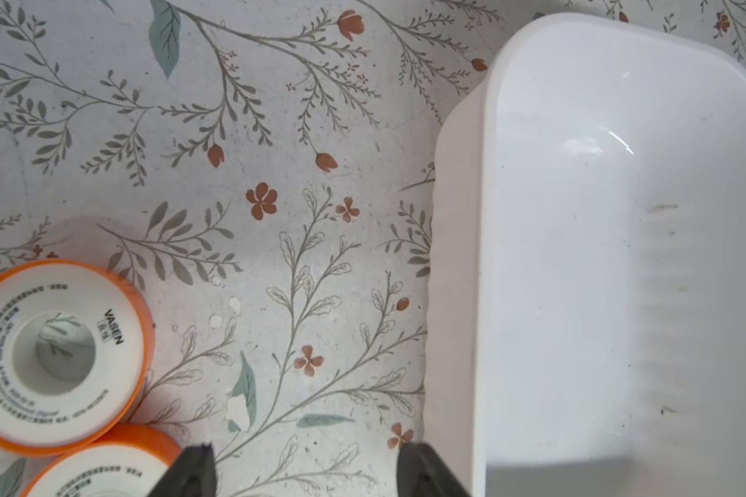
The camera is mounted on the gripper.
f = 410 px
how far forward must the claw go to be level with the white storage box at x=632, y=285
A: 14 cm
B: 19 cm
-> A: 14 cm
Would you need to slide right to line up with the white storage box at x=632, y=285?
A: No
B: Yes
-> B: Yes
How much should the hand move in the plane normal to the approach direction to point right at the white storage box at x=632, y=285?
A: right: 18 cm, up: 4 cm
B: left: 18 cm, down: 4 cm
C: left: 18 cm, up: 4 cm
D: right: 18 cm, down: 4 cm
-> D: right: 18 cm, down: 4 cm
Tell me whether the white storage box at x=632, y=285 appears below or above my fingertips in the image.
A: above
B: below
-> A: above
